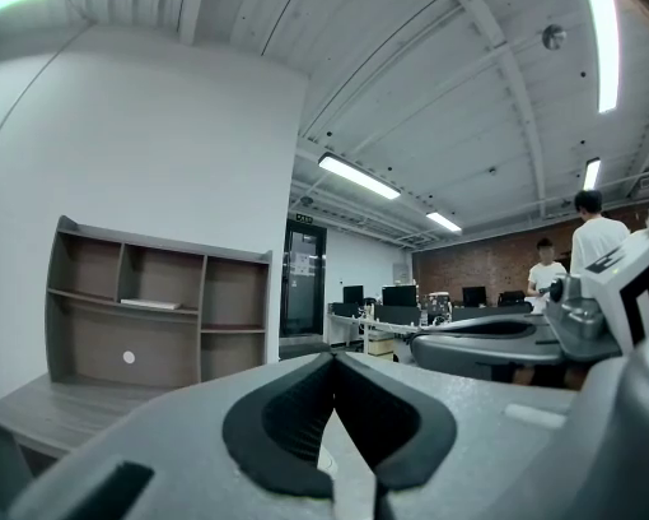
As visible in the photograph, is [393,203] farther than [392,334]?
Yes

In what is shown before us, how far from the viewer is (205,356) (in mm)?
699

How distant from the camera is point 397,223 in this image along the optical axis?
411.2cm

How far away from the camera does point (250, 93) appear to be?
0.959 m

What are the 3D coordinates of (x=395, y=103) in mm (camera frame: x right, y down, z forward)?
(678, -1540, 1512)

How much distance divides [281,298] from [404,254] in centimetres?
366.5

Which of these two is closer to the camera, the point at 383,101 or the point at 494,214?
the point at 383,101

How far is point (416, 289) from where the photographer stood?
2.405 m

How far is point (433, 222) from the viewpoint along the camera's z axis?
13.627ft

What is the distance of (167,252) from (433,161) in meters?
2.984

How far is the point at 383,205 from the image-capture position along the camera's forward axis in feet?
11.798

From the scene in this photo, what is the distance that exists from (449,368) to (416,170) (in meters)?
3.061

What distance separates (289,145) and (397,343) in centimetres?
476.3

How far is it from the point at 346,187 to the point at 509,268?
14.154 ft

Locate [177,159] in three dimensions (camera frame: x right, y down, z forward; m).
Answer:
(-0.692, -0.466, 0.723)

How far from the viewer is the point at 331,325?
13.576 feet

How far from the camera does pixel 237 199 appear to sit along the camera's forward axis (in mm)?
868

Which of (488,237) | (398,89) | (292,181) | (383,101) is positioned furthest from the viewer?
(488,237)

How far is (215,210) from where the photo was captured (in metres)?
0.807

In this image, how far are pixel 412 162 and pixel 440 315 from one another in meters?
2.129

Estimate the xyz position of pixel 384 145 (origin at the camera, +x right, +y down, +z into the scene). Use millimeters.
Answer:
(741, -1424, 2120)

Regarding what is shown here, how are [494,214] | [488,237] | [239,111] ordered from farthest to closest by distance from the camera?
[488,237] > [494,214] > [239,111]

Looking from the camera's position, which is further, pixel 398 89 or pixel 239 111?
pixel 398 89
